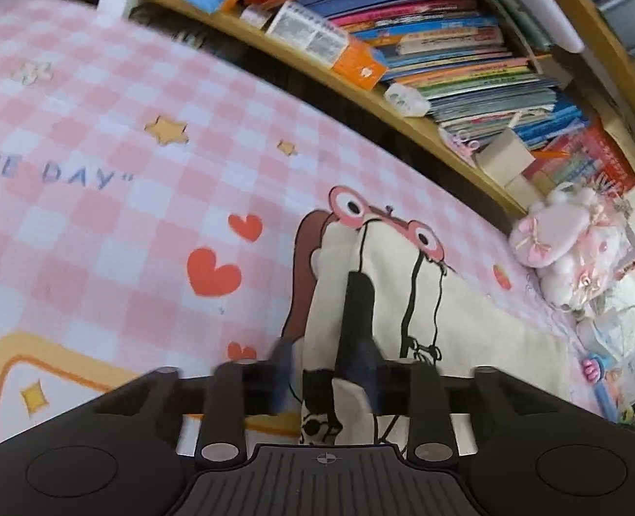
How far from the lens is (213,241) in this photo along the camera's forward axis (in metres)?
0.22

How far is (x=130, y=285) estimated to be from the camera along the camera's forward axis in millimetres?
173

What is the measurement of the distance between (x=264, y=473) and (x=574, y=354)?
0.57 m

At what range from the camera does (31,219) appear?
0.510 feet

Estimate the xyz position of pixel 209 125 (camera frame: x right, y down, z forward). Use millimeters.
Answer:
(-90, -109, 278)

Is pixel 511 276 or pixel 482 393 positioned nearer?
pixel 482 393

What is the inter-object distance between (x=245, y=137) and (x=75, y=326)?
208 mm

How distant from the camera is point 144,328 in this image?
0.17 m

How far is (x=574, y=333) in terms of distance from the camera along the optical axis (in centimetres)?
48.6

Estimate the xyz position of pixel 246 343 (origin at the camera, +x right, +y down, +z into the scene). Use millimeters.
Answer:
(-39, 47, 193)

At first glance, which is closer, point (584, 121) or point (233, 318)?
point (233, 318)

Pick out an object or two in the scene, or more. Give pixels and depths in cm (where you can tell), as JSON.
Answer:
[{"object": "pink plush toy", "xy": [566, 238], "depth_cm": 42.7}, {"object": "wooden bookshelf", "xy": [376, 102], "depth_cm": 40.5}, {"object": "cream garment", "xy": [474, 336]}, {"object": "pink checked cloth", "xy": [83, 214], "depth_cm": 17.7}]

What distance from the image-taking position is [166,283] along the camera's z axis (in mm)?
186

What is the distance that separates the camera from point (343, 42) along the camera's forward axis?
0.36 metres

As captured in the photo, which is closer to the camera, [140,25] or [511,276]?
[140,25]

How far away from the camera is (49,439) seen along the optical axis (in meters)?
0.05

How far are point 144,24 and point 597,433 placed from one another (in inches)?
20.06

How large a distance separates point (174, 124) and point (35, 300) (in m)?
0.17
